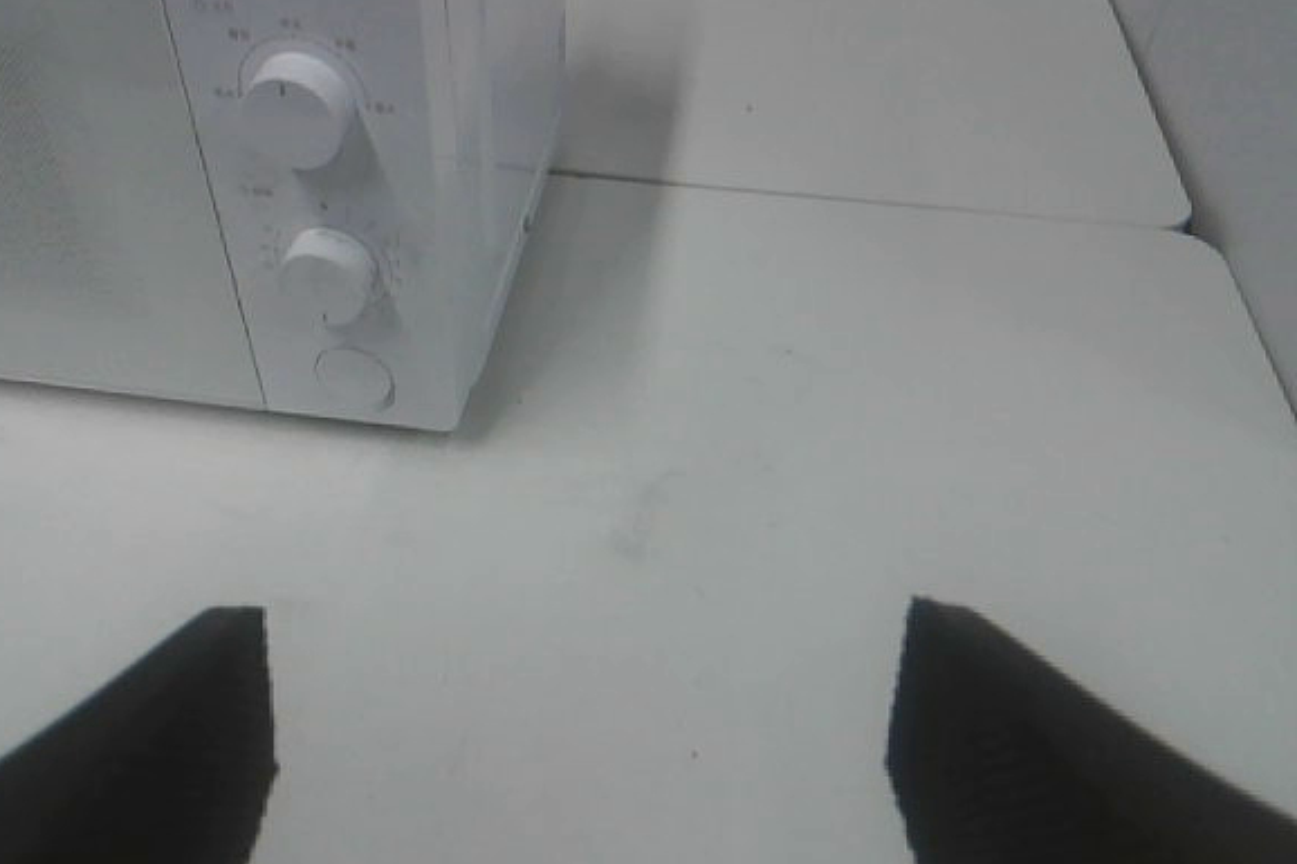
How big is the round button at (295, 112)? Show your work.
Actual span ~ 4.2 cm
Edges: (272, 160), (324, 56)
Span in the image = sqrt((324 - 272)**2 + (160 - 56)**2) = 116 px
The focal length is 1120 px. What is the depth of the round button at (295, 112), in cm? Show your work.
Distance = focal length * actual span / span in the image = 1120 * 4.2 / 116 = 40.6 cm
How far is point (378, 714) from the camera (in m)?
0.435
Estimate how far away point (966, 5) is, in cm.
86.2
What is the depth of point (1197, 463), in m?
0.533
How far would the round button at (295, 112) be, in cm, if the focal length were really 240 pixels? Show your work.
Distance = focal length * actual span / span in the image = 240 * 4.2 / 116 = 8.7 cm
